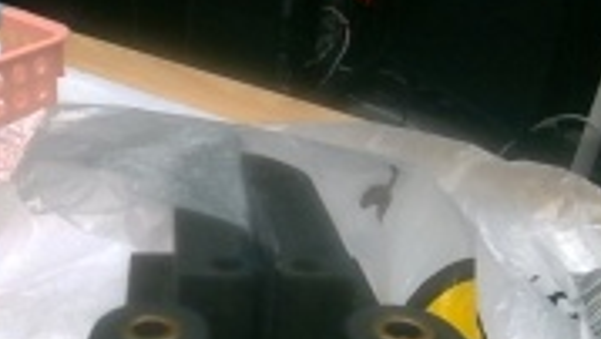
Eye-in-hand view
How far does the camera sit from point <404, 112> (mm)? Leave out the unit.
1966
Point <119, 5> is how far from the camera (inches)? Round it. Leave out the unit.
59
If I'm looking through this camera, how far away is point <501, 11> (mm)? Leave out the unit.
1756
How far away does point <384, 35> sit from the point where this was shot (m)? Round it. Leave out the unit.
1.96
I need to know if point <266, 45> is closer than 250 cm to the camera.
yes
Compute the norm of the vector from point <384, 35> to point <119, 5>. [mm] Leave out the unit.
740
